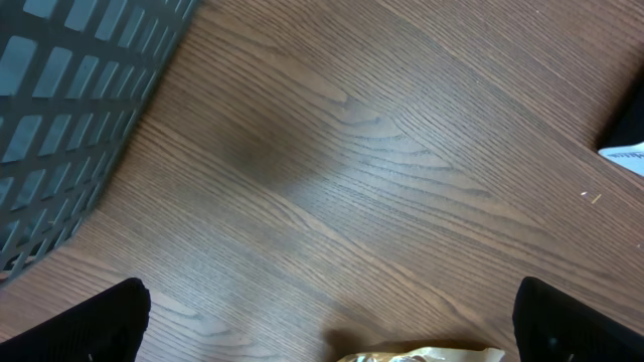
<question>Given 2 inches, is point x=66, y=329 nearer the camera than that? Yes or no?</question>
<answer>No</answer>
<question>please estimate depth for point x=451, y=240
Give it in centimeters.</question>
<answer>Close to 35.9 centimeters.</answer>
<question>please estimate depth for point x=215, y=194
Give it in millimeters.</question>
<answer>Looks like 337 millimeters.</answer>
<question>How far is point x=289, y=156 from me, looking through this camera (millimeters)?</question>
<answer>Roughly 333 millimeters.</answer>
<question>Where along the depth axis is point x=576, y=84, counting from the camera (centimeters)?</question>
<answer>Roughly 33.4 centimeters from the viewpoint.</answer>
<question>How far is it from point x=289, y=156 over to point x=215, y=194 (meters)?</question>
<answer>Around 0.086 meters.</answer>
